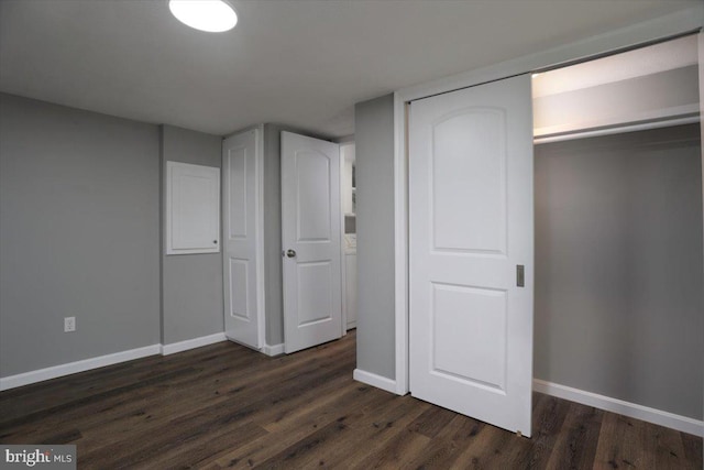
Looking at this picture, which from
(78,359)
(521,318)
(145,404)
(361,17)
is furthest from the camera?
(78,359)

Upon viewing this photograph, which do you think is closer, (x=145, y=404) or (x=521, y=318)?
(x=521, y=318)

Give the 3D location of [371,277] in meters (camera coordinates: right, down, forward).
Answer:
(0.15, 0.33, 2.68)

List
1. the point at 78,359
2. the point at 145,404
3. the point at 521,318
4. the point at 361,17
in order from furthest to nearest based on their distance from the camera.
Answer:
the point at 78,359 → the point at 145,404 → the point at 521,318 → the point at 361,17

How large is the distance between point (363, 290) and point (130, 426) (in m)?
1.72

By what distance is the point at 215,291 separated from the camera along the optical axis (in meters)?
3.74

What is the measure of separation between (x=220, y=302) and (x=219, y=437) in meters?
1.94

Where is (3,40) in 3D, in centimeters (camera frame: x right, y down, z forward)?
(-184, -103, 185)

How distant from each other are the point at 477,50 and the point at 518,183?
78 cm

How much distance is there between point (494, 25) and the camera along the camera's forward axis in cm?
171

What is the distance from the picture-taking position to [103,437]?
6.62 ft

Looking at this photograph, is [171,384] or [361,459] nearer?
[361,459]

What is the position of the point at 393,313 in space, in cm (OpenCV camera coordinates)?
(30, 57, 255)

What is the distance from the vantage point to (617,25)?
170 centimetres

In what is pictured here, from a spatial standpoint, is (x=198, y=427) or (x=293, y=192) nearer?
(x=198, y=427)

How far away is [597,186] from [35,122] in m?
4.12

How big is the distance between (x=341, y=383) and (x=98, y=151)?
2841 mm

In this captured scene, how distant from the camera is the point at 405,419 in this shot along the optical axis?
2184mm

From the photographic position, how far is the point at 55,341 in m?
2.81

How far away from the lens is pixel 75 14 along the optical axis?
1.63m

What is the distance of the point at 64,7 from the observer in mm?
1576

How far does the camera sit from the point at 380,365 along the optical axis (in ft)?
8.65

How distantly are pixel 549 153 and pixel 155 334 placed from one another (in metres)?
3.72
